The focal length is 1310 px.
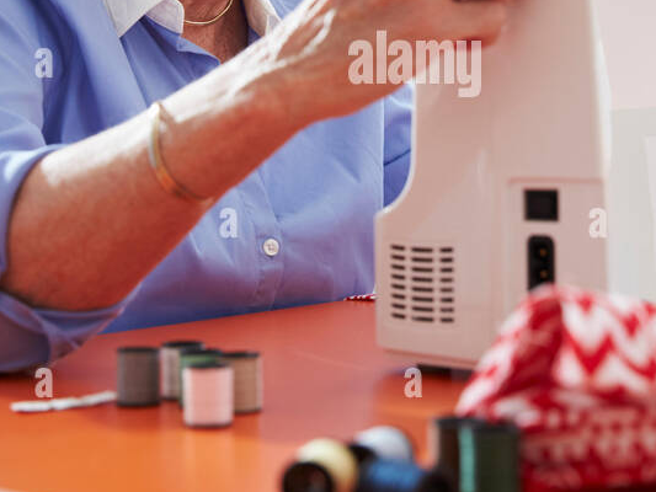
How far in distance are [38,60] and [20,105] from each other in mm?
107

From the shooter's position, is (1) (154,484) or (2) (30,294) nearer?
(1) (154,484)

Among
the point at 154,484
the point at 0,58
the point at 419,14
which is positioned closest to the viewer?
the point at 154,484

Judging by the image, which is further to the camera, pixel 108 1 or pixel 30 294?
pixel 108 1

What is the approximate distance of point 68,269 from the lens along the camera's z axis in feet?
3.55

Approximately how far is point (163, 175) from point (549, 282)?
1.02 ft

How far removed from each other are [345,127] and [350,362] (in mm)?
551

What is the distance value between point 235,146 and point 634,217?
1.03ft

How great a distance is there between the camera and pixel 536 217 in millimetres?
1014

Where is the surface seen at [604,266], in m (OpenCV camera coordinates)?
(0.21, 0.02, 0.98)

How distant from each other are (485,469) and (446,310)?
364 millimetres

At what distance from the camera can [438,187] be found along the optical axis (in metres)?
1.06

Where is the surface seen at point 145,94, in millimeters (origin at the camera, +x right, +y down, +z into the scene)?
(-209, -176, 1522)

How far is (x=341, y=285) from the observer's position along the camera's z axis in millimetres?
1572

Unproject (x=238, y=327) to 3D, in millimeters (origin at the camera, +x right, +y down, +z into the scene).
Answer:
(-90, 81, 1349)

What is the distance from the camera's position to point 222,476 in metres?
0.77

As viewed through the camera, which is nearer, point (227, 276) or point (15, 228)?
point (15, 228)

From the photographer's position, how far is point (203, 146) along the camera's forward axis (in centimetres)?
101

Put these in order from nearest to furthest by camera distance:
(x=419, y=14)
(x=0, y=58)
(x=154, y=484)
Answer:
(x=154, y=484) → (x=419, y=14) → (x=0, y=58)

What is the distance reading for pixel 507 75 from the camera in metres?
1.02

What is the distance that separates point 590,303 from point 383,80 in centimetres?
34

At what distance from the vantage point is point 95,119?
4.70 ft

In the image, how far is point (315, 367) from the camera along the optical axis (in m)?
1.11
